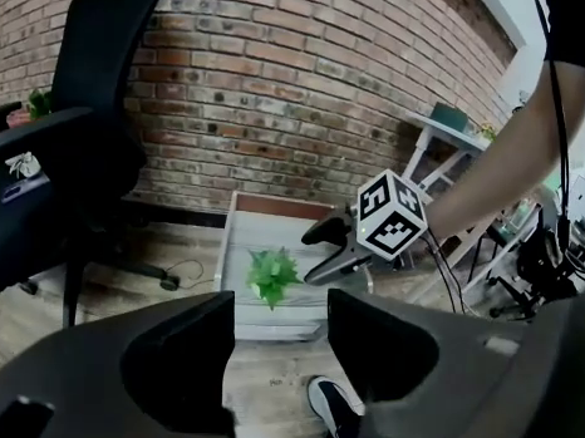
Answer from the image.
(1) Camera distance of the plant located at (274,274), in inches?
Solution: 13 inches, roughly.
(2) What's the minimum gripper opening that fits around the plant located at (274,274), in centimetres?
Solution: I'd say 9 centimetres.
